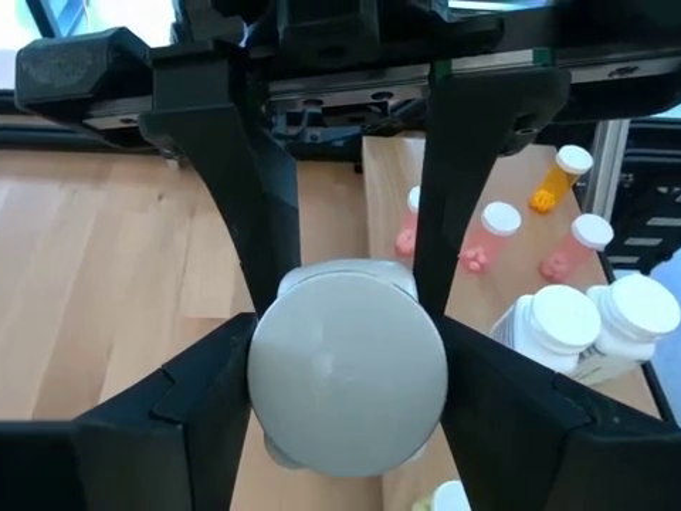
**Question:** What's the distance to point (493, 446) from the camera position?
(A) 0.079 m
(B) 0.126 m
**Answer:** (A) 0.079 m

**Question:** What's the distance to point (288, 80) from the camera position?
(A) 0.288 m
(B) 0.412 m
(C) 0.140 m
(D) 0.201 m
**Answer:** (C) 0.140 m

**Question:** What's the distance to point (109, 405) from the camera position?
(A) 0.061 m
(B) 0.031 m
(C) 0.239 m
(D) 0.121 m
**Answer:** (A) 0.061 m

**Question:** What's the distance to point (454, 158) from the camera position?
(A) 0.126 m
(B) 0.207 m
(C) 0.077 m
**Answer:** (A) 0.126 m

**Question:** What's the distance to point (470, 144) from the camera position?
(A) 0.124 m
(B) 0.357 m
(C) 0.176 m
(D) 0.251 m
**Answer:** (A) 0.124 m

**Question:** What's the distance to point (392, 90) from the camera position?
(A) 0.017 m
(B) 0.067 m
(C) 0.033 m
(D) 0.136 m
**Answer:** (D) 0.136 m

